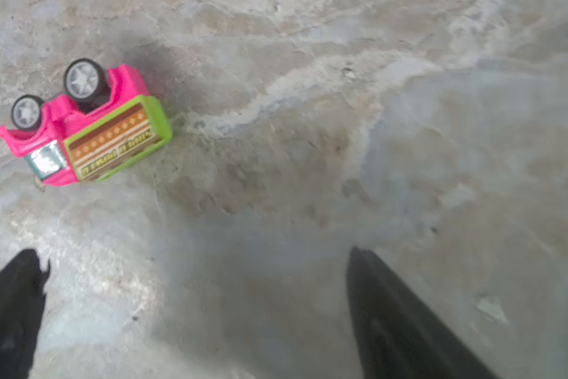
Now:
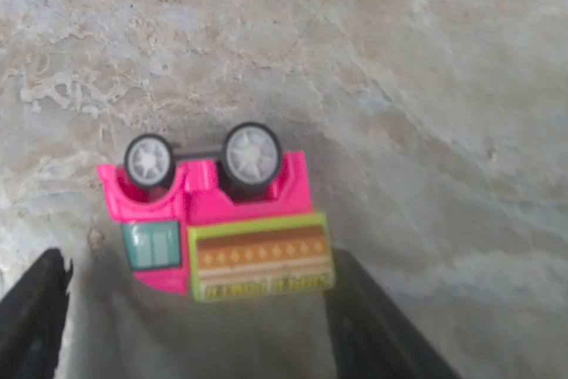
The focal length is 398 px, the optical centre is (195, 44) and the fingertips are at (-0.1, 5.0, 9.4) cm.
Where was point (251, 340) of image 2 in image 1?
[153, 195]
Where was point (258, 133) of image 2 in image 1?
[85, 65]
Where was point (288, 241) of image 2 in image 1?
[122, 121]
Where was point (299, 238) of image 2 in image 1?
[128, 116]
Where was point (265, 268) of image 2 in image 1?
[112, 143]
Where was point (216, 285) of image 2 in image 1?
[86, 165]
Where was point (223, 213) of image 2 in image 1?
[82, 123]
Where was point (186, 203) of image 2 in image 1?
[58, 127]
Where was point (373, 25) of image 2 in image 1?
out of view
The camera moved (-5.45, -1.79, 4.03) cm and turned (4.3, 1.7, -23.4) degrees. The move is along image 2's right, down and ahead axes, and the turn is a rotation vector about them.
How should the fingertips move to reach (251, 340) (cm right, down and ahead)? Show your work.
Match in image 1: (153, 195)
Lens distortion: small
Corrected for the turn = (153, 195) rotated by (-4.3, -1.7, 23.4) degrees = (75, 197)
Parallax in x = 75 - 251 = -176 px
Pixels from centre = 75 - 195 = -120 px
Depth = (focal length * move right - pixels from centre * move ahead) / parallax = (398 * (-5.45) - (-120) * 4.03) / (-176) = (-2169.1 - (-483.6)) / (-176) = -1685.5 / (-176) = 9.6 cm
Right of the camera ~ 1.4 cm
Down from the camera ~ 6.7 cm
From the fingertips = (right, down, depth) - fingertips = (1.4, 6.7, 9.6) - (-0.1, 5.0, 9.4) = (1.5, 1.7, 0.2) cm
Is that point where the fingertips would close? maybe
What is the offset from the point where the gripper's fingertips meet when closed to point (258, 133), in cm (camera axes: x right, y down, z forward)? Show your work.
Match in image 1: (85, 65)
Lens distortion: small
Corrected for the turn = (85, 65) rotated by (-4.3, -1.7, 23.4) degrees = (67, 46)
Parallax in x = 67 - 258 = -191 px
Pixels from centre = 67 - 195 = -128 px
Depth = (focal length * move right - pixels from centre * move ahead) / parallax = (398 * (-5.45) - (-128) * 4.03) / (-191) = (-2169.1 - (-515.84)) / (-191) = -1653.26 / (-191) = 8.7 cm
Right of the camera = (x - centre x) * depth / focal length = (258 - 195) * 8.7 / 398 = 1.4 cm
Down from the camera = (y - centre y) * depth / focal length = (133 - 44) * 8.7 / 398 = 1.9 cm
From the fingertips = (right, down, depth) - fingertips = (1.4, 1.9, 8.7) - (-0.1, 5.0, 9.4) = (1.5, -3.1, -0.7) cm
Is that point where the fingertips would close? no
